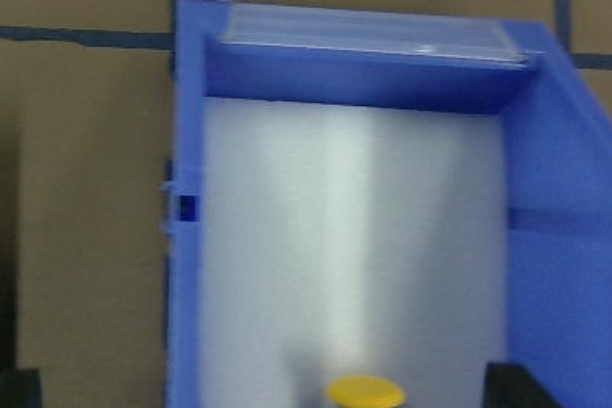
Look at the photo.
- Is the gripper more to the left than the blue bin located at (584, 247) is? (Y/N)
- Y
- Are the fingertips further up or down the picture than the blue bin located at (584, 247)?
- down
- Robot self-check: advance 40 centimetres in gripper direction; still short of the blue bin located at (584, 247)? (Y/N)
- N
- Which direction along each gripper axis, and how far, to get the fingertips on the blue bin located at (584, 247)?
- 16.8 centimetres right, 2.2 centimetres down and 18.3 centimetres forward
